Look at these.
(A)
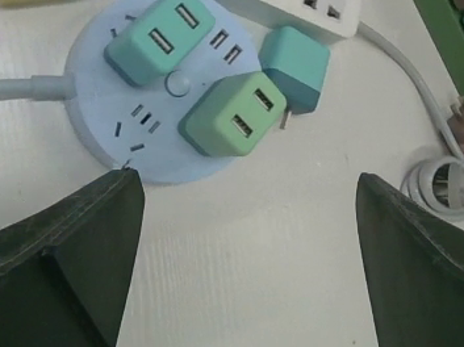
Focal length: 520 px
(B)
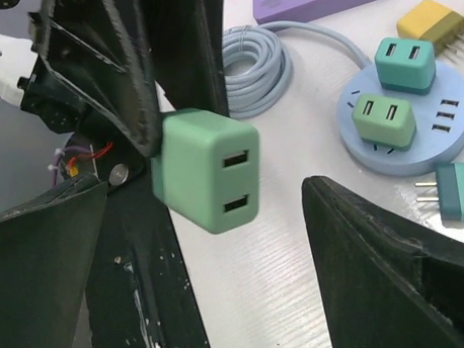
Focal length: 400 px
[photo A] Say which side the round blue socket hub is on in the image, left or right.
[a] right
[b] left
b
